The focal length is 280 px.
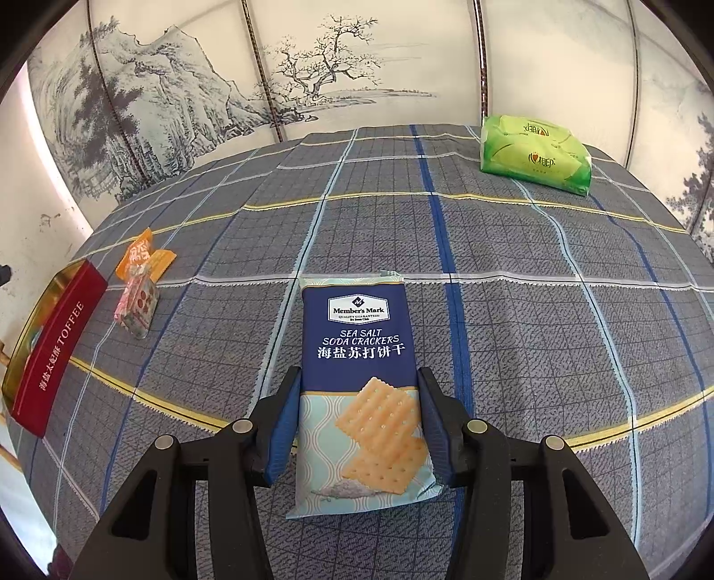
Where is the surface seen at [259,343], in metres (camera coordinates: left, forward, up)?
(0.060, 0.158, -0.025)

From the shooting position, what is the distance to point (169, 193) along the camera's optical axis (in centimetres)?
43.4

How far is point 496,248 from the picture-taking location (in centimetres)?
18.0

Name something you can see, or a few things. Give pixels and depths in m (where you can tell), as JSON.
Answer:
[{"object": "tin", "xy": [57, 344]}, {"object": "green tissue pack", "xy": [535, 156], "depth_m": 0.214}, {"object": "blue soda cracker pack", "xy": [357, 339], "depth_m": 0.121}]

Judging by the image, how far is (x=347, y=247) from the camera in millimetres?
203

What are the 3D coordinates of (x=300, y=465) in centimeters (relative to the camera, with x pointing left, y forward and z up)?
(2.3, 9.5, -6.6)

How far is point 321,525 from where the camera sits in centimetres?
8.8

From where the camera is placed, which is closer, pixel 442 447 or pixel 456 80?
pixel 442 447

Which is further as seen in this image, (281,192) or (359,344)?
(281,192)

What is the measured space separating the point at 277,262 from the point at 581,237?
261 mm

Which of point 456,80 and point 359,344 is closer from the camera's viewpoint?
point 359,344

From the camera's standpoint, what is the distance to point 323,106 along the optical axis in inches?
20.28

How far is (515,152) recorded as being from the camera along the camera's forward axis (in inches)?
8.77

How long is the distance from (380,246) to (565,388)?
15.5cm

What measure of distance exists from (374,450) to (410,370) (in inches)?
1.47

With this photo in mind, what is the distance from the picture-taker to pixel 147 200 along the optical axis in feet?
1.531

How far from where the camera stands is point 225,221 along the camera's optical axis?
0.274 meters

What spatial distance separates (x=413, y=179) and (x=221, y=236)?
0.688ft
